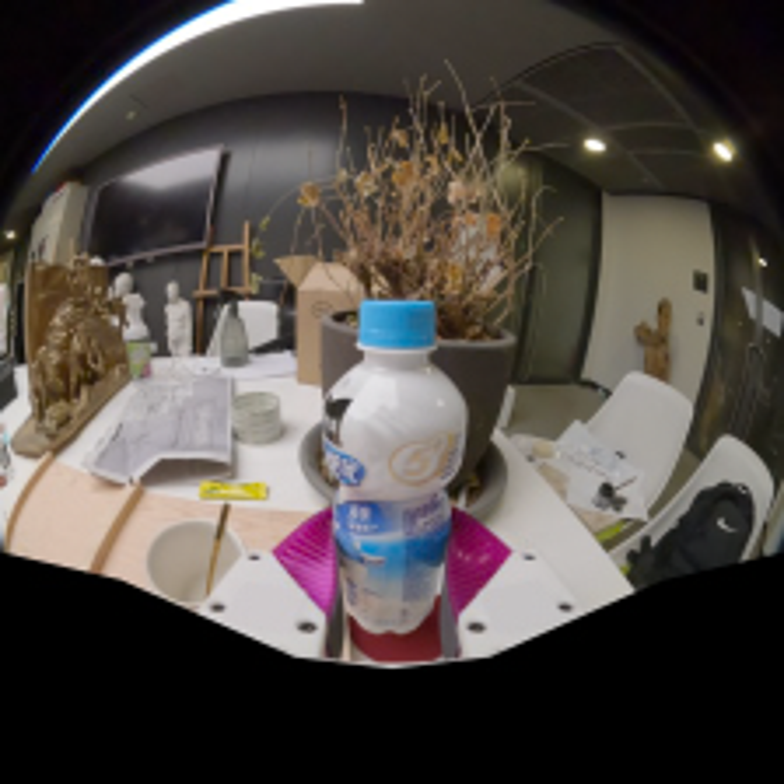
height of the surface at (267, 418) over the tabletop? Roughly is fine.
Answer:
roughly 4 centimetres
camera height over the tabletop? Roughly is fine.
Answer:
roughly 26 centimetres
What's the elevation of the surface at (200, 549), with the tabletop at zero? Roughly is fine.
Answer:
roughly 5 centimetres
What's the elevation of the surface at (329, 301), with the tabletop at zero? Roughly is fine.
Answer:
roughly 18 centimetres
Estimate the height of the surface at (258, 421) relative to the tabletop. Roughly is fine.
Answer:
roughly 4 centimetres
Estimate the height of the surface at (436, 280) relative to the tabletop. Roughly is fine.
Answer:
roughly 25 centimetres
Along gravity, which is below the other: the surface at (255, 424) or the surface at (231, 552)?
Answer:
the surface at (255, 424)
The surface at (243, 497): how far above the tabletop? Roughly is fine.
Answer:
roughly 0 centimetres
